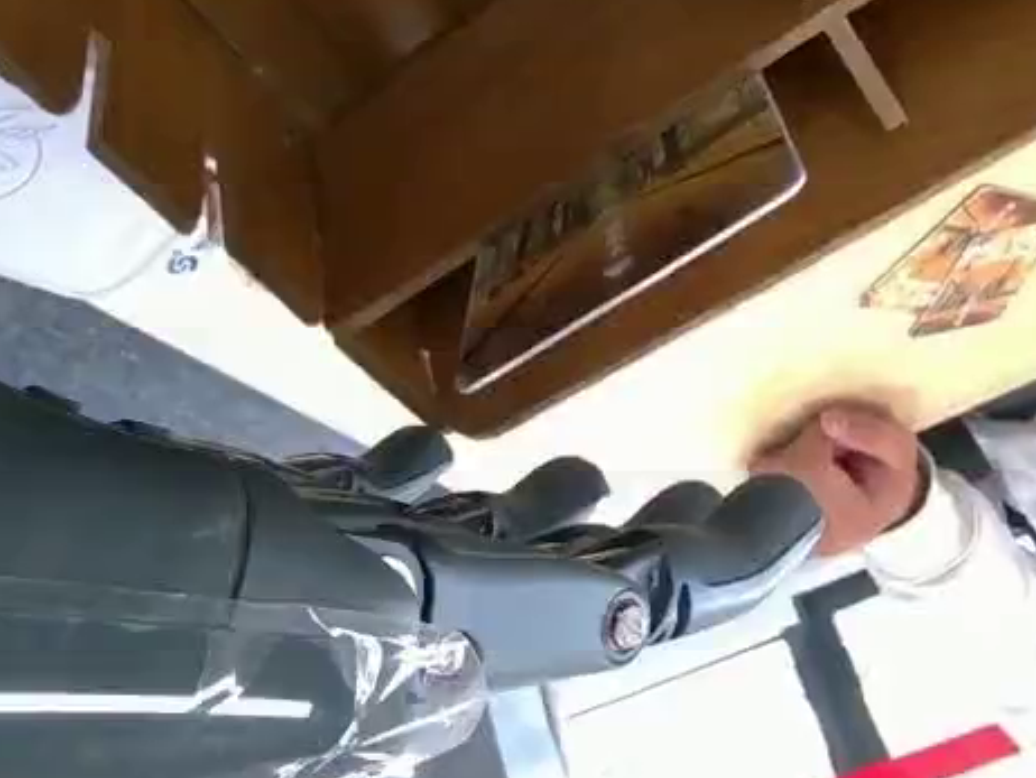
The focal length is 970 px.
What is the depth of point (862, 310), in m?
0.47
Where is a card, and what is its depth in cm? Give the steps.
Position in the image: (996, 209)
Endpoints: (874, 309), (1021, 194)
Span in pixels = √((1021 - 874)² + (309 - 194)²) = 187 px
Physical span ≈ 8.6 cm
Distance = focal length × physical span / span in pixels = 970 × 8.6 / 187 = 44.6 cm
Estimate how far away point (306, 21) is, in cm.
22.6
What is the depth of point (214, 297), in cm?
34.7
